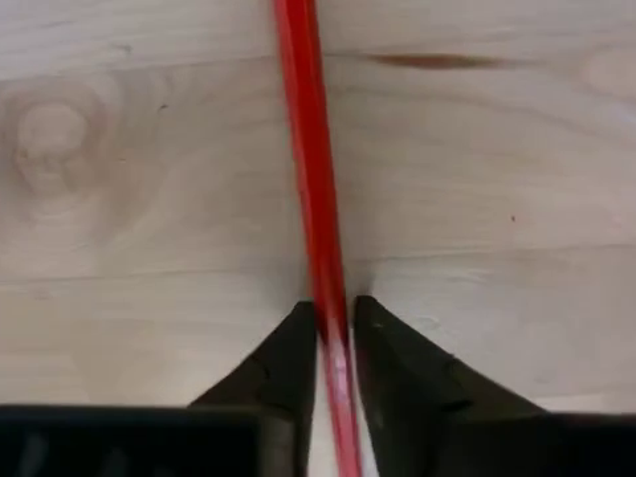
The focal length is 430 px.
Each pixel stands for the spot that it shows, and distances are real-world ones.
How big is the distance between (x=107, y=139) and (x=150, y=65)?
0.055 ft

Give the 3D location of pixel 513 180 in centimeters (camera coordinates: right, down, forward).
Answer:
(3.8, -1.1, 8.8)

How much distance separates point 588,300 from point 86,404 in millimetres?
128

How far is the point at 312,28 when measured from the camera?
0.234 feet

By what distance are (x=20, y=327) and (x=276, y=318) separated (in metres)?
0.063

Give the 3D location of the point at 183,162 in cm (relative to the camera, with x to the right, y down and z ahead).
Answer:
(-2.7, -1.5, 8.3)

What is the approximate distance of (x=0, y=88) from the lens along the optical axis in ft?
0.247

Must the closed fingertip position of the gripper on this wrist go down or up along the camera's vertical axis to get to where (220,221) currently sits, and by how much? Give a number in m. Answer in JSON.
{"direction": "up", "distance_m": 0.024}

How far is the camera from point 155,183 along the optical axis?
85 mm

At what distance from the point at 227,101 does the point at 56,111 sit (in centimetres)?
3.3

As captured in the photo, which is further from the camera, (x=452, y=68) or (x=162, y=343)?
(x=162, y=343)

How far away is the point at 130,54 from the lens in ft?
0.243

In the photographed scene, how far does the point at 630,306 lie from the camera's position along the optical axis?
102 millimetres

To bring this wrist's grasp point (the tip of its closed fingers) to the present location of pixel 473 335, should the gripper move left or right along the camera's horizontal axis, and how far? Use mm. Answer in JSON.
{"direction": "right", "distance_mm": 35}

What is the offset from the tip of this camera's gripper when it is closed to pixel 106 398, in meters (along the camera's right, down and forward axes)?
(-0.058, 0.023, 0.000)

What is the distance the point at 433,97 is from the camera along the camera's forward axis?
7.9 centimetres

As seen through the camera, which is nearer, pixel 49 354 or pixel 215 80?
pixel 215 80

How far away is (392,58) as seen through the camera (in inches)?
2.92

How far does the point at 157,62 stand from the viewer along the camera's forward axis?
0.075m

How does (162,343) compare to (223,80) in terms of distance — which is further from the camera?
(162,343)

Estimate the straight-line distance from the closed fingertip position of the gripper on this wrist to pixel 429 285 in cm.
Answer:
2.8

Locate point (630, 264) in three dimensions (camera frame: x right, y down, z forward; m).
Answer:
(0.067, 0.006, 0.097)

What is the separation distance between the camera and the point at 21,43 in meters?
0.072

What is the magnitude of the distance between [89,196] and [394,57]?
65 millimetres
